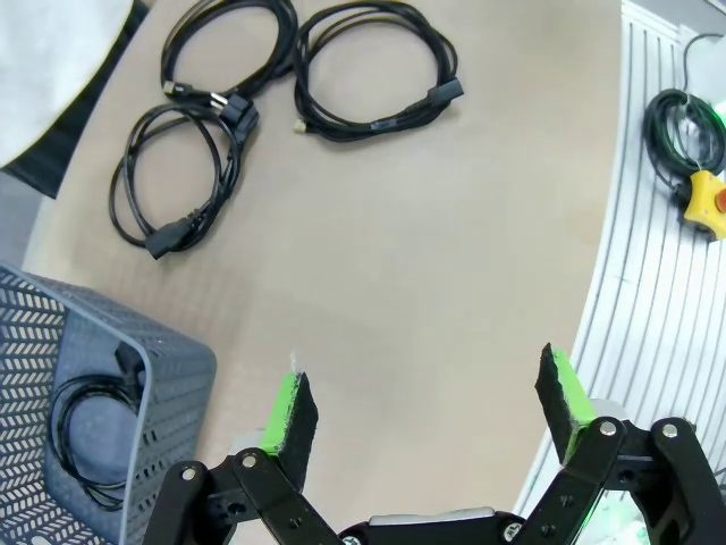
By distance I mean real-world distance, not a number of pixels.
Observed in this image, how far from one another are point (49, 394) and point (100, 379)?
95 millimetres

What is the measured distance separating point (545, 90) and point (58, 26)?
559 millimetres

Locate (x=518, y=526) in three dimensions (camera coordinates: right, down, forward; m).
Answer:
(0.032, 0.051, 0.070)

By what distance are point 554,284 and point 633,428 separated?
0.28m

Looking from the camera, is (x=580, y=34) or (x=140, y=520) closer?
(x=140, y=520)

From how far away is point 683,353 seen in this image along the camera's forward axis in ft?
1.48

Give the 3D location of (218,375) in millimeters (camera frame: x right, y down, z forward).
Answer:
(-137, 90, 362)

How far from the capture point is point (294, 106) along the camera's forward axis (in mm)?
385

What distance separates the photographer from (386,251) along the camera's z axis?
362mm

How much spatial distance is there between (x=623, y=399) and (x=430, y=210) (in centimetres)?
37.0

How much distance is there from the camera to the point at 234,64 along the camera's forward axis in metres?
0.40

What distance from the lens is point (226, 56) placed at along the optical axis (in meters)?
0.40

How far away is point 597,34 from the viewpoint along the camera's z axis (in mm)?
368

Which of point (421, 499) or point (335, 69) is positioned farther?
point (335, 69)

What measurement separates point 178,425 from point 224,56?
386 millimetres

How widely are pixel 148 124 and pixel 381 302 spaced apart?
1.034 feet

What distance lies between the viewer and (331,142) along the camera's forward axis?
1.237 feet

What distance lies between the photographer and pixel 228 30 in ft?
1.33

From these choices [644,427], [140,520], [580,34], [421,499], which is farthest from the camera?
[644,427]

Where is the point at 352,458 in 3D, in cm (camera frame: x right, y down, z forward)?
(-1.1, 16.0, 34.4)

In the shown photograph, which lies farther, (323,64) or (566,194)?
(323,64)

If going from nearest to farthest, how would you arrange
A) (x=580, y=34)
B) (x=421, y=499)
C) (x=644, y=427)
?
(x=421, y=499), (x=580, y=34), (x=644, y=427)

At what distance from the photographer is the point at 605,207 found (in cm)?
34.9
